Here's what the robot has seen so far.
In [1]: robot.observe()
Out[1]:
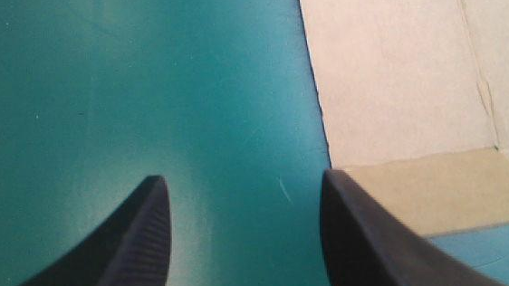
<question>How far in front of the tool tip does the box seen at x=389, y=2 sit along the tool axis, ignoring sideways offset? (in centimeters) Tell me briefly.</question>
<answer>Approx. 20 cm.</answer>
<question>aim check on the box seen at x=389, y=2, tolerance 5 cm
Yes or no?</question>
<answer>no</answer>
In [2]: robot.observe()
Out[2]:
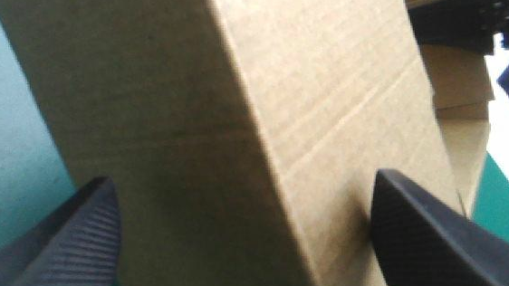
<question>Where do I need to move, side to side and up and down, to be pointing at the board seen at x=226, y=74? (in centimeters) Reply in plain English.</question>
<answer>0 cm left and 4 cm up to line up with the board seen at x=226, y=74.</answer>
